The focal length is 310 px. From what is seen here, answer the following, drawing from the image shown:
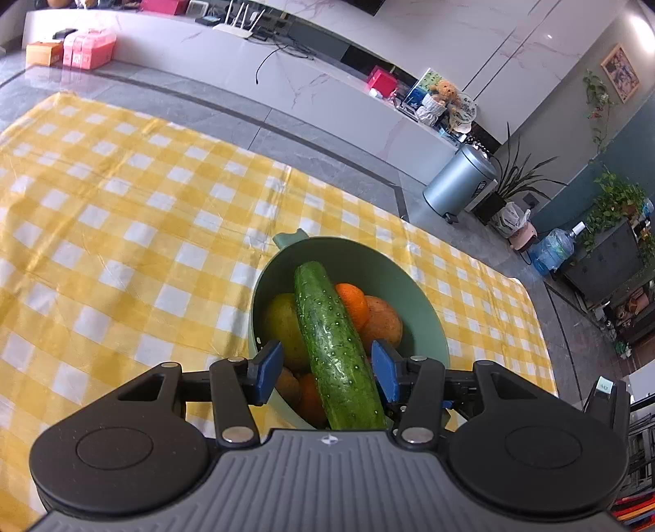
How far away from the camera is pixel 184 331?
0.248 meters

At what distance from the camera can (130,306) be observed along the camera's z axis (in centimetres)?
23.2

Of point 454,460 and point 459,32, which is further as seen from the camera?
point 459,32

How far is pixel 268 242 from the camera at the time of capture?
0.355m

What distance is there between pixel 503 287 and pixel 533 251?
2.021 metres

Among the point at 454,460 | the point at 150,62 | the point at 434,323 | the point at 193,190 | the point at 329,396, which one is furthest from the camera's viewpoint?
the point at 150,62

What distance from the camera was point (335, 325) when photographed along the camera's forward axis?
20.3 cm

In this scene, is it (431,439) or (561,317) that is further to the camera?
(561,317)

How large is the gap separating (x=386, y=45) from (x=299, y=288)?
1.689 meters

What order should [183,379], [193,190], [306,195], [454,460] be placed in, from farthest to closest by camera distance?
1. [306,195]
2. [193,190]
3. [183,379]
4. [454,460]

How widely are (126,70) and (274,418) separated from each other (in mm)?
1747

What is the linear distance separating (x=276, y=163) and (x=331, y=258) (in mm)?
238

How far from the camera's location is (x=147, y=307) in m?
0.240

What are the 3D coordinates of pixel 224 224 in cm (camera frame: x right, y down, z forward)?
(-12.1, -5.6, 33.7)

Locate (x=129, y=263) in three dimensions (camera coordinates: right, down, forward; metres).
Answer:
(-0.192, -0.010, 0.251)

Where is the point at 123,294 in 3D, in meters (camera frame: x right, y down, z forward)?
(-0.187, 0.019, 0.233)

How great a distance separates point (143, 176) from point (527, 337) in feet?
2.458

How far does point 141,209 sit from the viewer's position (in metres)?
0.288

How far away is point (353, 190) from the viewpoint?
1.309 meters

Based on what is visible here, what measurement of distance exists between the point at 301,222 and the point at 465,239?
1.465 meters

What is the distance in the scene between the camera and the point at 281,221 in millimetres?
384

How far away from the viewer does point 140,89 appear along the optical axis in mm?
1025

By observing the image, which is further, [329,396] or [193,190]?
[193,190]
